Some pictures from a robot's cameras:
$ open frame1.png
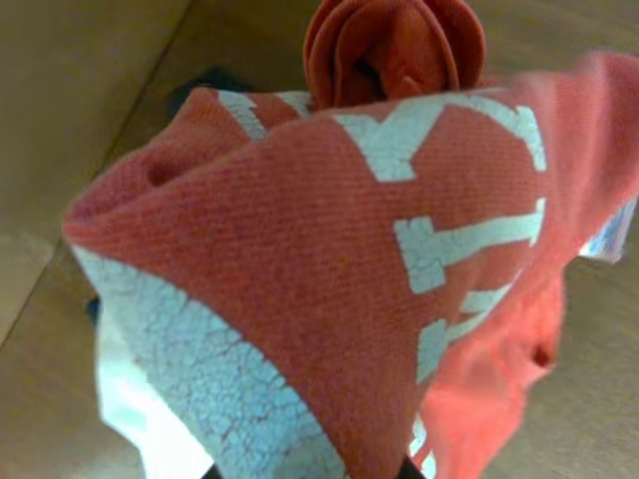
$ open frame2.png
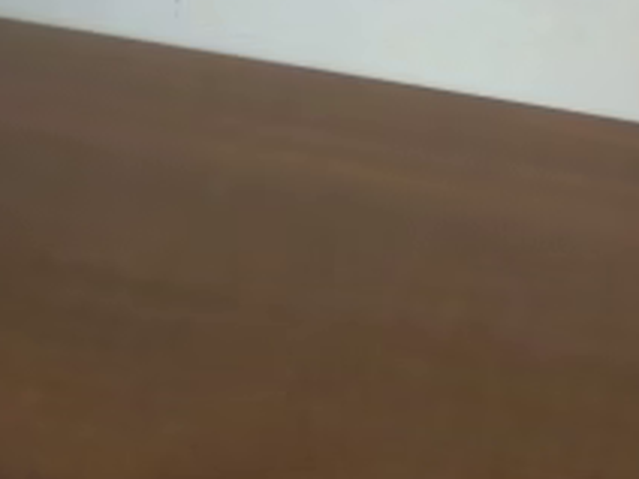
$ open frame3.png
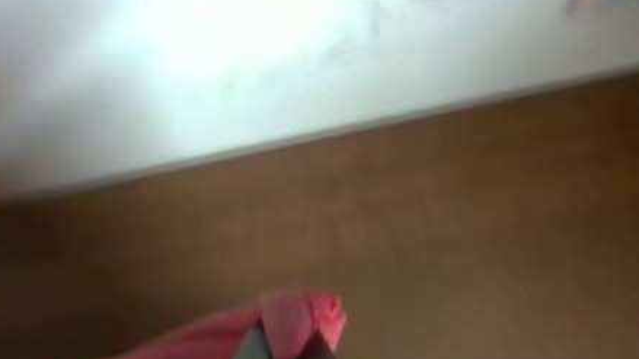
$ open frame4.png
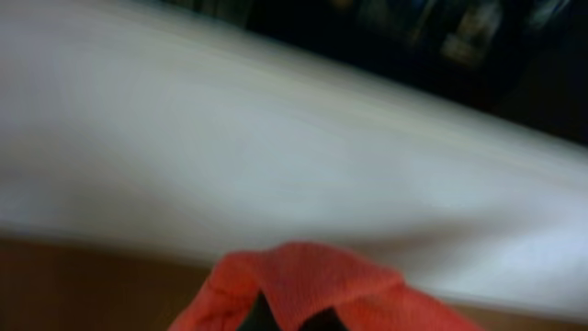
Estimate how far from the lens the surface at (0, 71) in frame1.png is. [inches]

13.9 inches

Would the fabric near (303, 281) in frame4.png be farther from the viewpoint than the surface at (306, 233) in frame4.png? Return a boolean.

false

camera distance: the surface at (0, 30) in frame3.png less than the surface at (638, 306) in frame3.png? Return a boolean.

true

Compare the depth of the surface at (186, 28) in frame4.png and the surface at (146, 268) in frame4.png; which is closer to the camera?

the surface at (186, 28) in frame4.png

